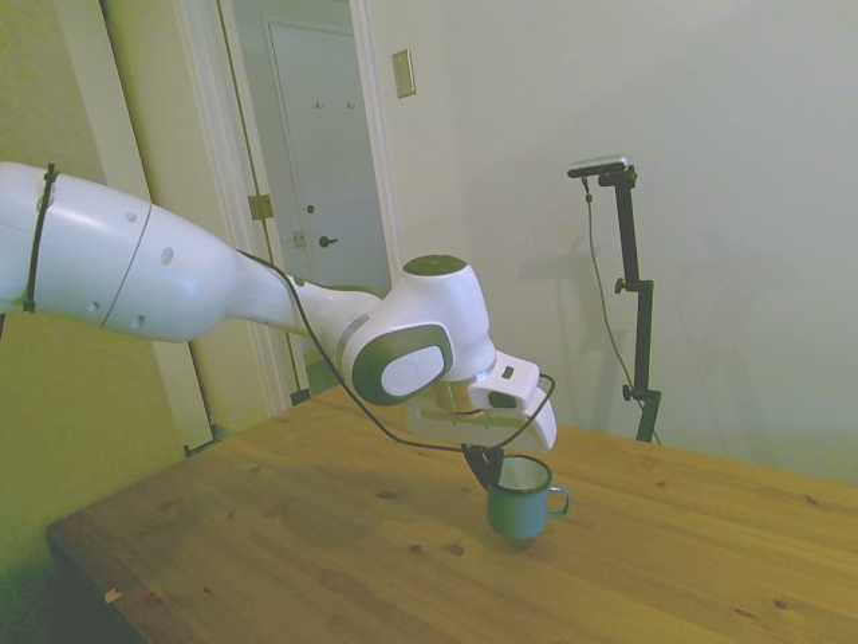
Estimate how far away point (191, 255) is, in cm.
42.0
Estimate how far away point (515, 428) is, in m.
0.639
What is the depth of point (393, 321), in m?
0.544
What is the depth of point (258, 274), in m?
0.546
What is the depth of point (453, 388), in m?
0.608
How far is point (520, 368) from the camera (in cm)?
62.6
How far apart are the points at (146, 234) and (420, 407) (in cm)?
38.7
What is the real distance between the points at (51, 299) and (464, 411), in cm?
42.3
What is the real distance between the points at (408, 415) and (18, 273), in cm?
45.2
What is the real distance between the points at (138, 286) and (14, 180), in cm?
10.4
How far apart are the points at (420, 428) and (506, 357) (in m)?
0.158
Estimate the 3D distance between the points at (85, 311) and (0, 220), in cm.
8.0
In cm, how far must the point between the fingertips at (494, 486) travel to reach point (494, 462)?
6.3
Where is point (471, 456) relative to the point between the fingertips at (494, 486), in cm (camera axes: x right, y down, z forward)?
-3.4, -4.9, -3.1
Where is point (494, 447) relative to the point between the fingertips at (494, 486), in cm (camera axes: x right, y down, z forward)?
-0.7, -6.8, -5.9
